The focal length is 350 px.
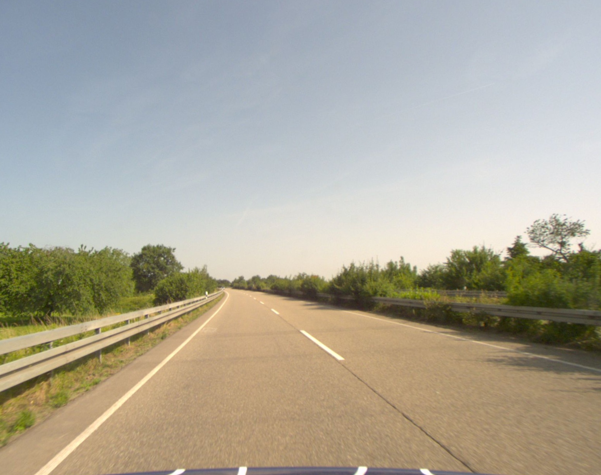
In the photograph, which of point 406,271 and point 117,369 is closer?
point 117,369

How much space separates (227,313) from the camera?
21285 mm

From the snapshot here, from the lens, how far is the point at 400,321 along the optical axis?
49.5 ft

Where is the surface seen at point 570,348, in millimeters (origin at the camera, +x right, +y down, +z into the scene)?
(5948, 2585, 8804)

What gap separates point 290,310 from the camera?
72.5 ft

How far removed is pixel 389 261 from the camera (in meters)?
59.6

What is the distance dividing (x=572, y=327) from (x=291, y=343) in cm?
640

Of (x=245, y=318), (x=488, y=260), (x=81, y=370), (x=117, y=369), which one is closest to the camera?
(x=81, y=370)

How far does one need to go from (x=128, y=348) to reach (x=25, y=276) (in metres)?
29.3

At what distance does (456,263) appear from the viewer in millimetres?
42736

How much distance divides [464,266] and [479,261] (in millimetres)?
1342

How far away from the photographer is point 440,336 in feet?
35.4

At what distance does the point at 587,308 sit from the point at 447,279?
3184 cm

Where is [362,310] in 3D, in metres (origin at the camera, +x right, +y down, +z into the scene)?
(3.45, 4.37, 21.36)

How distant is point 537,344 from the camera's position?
9412mm

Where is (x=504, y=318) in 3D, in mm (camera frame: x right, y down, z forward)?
(5540, 2329, 10728)

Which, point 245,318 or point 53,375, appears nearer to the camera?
point 53,375

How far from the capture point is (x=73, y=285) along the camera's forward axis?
30362mm

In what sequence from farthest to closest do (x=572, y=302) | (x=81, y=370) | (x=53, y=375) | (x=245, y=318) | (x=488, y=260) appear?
(x=488, y=260), (x=245, y=318), (x=572, y=302), (x=81, y=370), (x=53, y=375)

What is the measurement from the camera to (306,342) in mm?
9972

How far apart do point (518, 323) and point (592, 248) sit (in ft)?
144

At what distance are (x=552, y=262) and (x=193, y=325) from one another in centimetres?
4668

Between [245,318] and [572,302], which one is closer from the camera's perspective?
[572,302]
